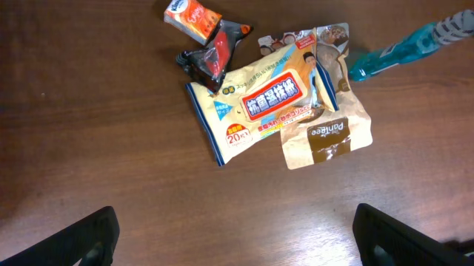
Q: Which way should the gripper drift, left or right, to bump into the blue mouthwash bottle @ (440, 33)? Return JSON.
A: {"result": "right"}
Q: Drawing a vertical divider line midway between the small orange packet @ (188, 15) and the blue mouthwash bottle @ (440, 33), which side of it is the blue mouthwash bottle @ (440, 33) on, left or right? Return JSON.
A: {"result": "right"}
